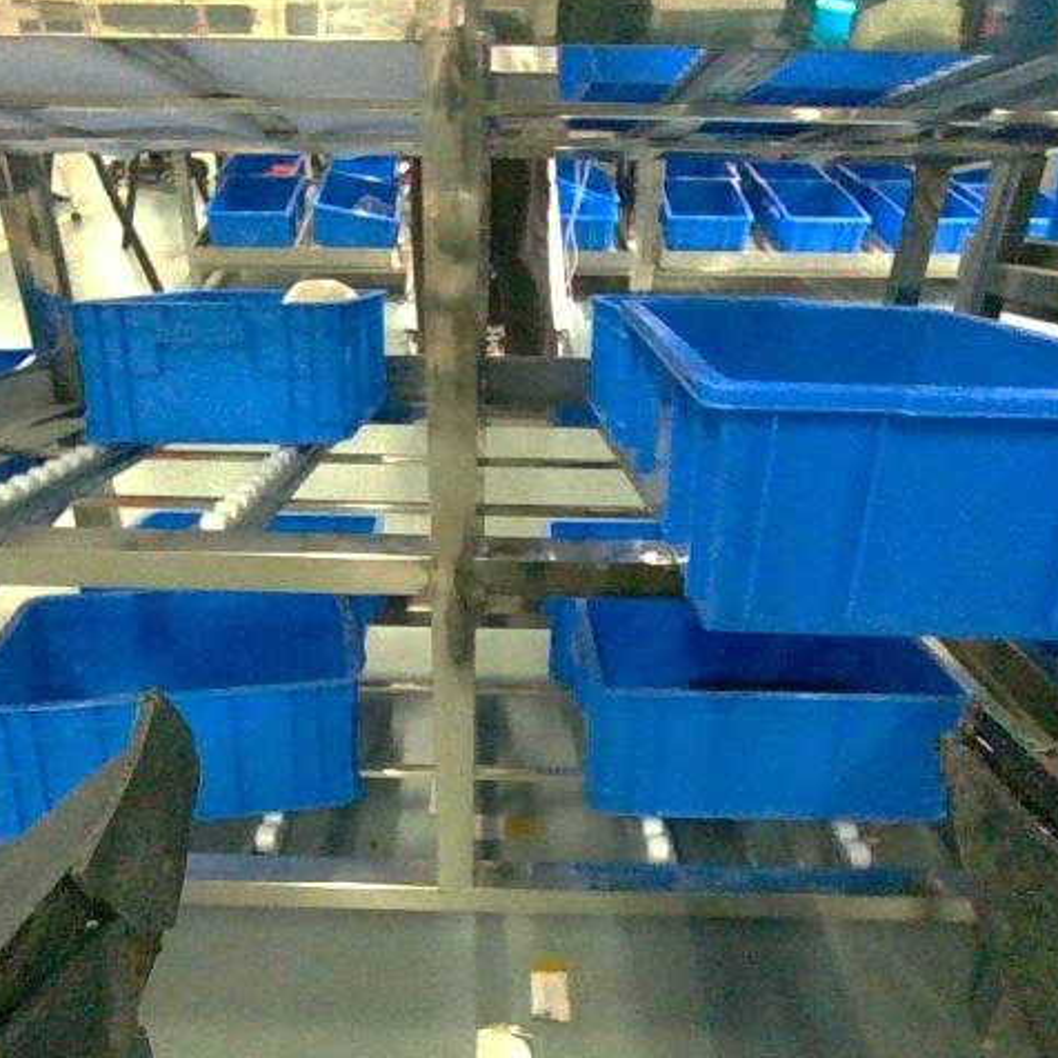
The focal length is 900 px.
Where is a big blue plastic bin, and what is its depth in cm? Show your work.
Pixel: (725, 725)
Edge pixels: (586, 708), (959, 714)
Span in pixels = √((959 − 586)² + (714 − 708)²) = 373 px
Real span ≈ 41.3 cm
Depth = focal length × real span / span in pixels = 900 × 41.3 / 373 = 99.7 cm
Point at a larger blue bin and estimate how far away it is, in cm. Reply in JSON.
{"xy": [867, 470], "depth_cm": 54.9}
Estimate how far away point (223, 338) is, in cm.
100.4
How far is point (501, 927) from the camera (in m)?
1.203
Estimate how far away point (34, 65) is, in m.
0.694
